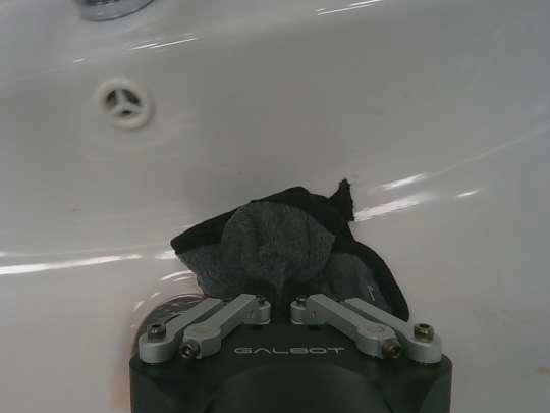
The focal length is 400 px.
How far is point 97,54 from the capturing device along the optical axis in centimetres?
19.5

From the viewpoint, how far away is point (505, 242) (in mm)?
220

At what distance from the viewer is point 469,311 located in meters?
0.211

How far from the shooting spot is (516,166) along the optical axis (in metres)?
0.225

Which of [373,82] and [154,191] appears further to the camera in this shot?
[154,191]

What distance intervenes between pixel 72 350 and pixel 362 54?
234mm

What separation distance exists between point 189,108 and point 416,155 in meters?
0.127

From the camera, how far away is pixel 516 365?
0.200 m

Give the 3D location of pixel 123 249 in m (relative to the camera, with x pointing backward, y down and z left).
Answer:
(-0.251, 0.027, 0.098)

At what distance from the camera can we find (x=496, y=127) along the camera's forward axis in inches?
8.42

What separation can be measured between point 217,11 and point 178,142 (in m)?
0.072

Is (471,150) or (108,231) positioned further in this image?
(108,231)

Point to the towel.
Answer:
[276, 247]

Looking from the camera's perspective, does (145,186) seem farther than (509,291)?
Yes

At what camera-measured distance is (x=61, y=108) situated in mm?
205

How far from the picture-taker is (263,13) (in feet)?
0.625

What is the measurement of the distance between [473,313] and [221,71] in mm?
179

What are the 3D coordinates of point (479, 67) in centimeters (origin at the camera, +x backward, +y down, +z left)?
(-19.5, -6.8, -9.9)
